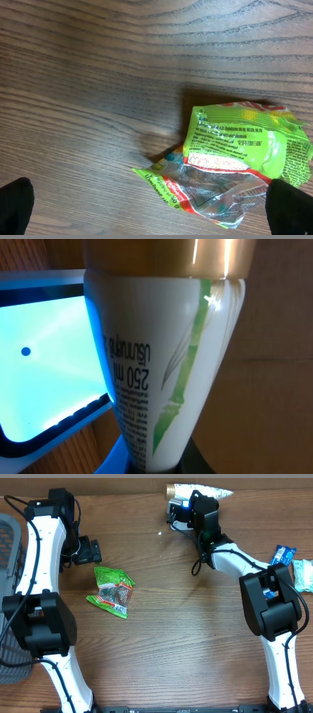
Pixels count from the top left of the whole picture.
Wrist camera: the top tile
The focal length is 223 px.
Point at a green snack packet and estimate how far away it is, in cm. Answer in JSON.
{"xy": [242, 159], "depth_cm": 16.8}
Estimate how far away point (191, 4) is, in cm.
17.3
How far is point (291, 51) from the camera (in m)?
0.182
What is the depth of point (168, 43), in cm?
18.6
